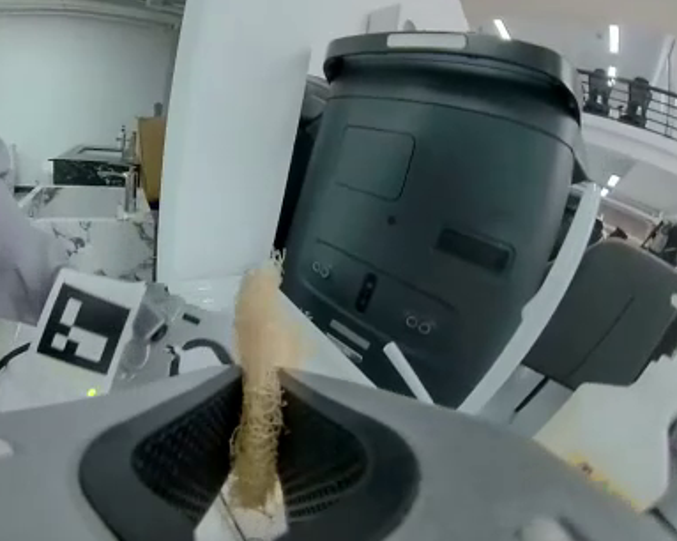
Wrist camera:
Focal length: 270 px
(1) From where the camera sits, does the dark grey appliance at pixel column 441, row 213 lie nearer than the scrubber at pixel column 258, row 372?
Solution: nope
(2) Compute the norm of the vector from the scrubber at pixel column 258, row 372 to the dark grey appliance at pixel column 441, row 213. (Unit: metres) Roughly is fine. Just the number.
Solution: 0.44
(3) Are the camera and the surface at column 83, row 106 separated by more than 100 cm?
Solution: yep
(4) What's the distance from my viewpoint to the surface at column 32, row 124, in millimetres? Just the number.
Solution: 1395
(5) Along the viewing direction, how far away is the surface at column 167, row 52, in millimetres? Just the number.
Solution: 2230
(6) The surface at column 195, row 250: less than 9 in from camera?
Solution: nope
